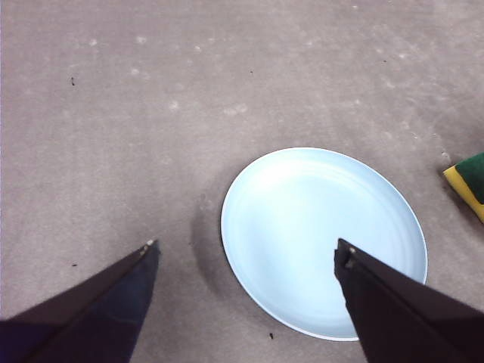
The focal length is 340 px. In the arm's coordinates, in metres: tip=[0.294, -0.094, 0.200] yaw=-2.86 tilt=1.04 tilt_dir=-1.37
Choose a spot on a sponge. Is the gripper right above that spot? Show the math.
Sponge: at (468, 182)
Spot straight below the gripper: (219, 362)
Gap right in the image: about 0.278 m
Gap up in the image: about 0.187 m
Image right, in the arm's axes = (cos(yaw), sin(yaw)) = (cos(-2.86), sin(-2.86)) = (-0.961, -0.278)
Image up, in the arm's axes = (-sin(yaw), cos(yaw)) = (0.278, -0.961)
Move = gap right * image right + gap up * image up = 0.278 * (-0.961, -0.278) + 0.187 * (0.278, -0.961) = (-0.215, -0.257) m
Goal = tip + move = (0.294, -0.094) + (-0.215, -0.257) = (0.079, -0.351) m
Length of the move = sqrt((-0.215)^2 + (-0.257)^2) = 0.335 m
Lined up (within 0.02 m)? 0.335 >= 0.02, so no
